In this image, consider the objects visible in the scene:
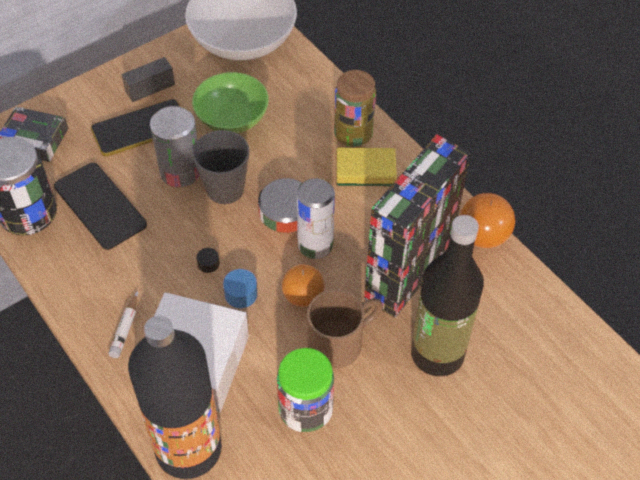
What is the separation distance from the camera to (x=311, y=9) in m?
2.75

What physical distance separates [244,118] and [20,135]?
0.36 m

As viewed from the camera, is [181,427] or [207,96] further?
[207,96]

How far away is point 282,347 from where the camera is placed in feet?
4.53

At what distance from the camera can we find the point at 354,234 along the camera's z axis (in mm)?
1496

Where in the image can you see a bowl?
(240, 26)

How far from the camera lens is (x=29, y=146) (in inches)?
55.73

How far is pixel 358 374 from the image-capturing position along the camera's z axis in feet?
4.46

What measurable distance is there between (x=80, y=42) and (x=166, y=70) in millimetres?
250

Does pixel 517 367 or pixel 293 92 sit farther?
pixel 293 92

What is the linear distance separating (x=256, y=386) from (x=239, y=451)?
97mm

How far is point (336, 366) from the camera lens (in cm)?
135.9

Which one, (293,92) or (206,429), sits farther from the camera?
(293,92)

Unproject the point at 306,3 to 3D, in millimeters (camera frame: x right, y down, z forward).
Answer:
(-38, -665, 2766)

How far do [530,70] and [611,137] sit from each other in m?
0.29

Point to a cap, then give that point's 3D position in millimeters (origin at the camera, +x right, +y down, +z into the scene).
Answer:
(208, 260), at (-163, 30, 1443)

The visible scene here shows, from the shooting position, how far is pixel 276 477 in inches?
50.05

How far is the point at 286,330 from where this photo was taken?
139.8 cm

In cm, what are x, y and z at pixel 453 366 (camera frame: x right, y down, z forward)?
(18.2, 17.2, 134.1)
